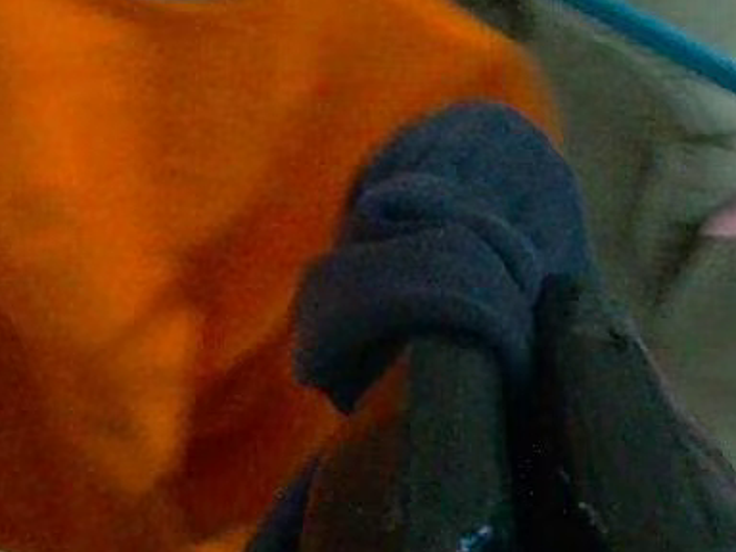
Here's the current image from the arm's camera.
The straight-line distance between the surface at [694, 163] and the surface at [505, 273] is 0.51 m.
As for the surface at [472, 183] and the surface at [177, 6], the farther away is the surface at [177, 6].
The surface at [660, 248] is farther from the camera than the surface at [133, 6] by 0.40 m.
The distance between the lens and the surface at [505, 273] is 0.08 m.
